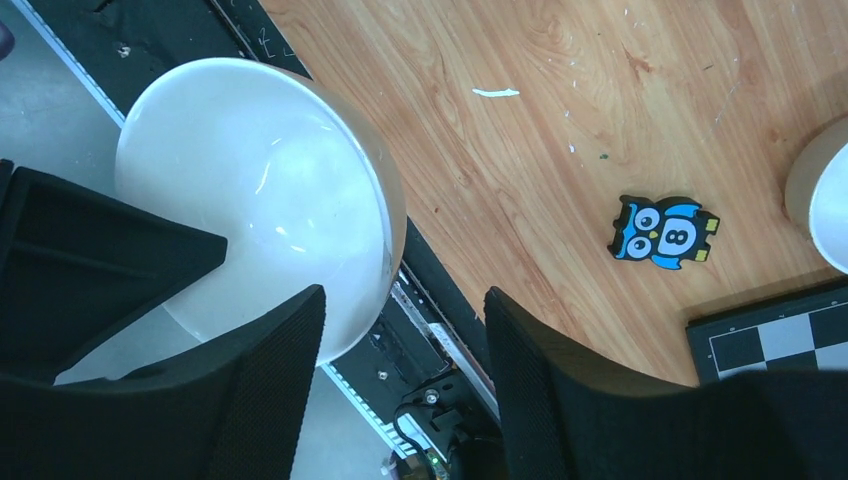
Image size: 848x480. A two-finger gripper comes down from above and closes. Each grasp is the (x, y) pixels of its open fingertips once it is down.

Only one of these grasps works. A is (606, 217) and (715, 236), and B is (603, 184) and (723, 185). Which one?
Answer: A

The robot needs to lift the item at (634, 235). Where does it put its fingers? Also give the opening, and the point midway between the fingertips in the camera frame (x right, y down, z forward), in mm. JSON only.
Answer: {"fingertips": [[602, 220], [718, 235]], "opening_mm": 90, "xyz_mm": [188, -8, 335]}

